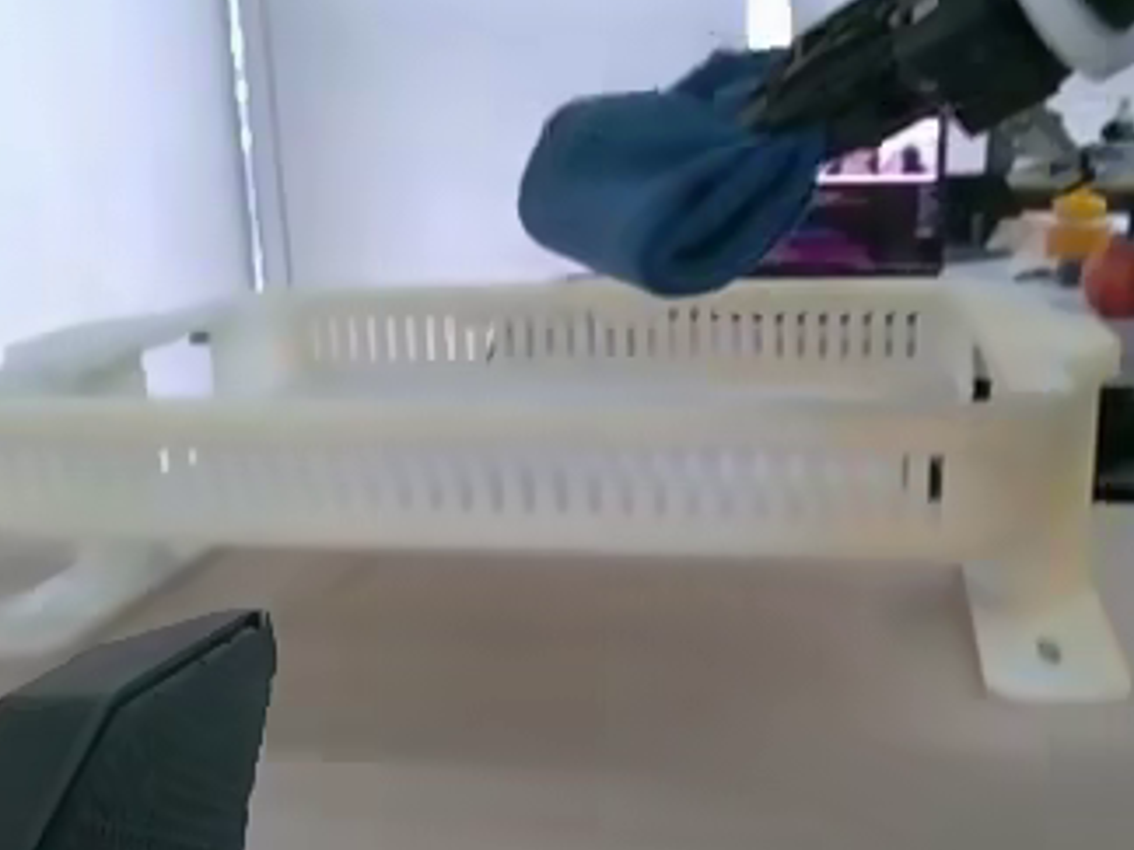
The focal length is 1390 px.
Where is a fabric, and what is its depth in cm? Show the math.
Location: (652, 187)
Edge pixels: (644, 91), (709, 291)
Span in the image = √((709 - 644)² + (291 - 91)²) = 210 px
True span ≈ 6.4 cm
Depth = focal length × true span / span in the image = 1390 × 6.4 / 210 = 42.4 cm
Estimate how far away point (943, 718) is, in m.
0.40
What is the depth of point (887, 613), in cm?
46.0
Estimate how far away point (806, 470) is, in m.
0.36
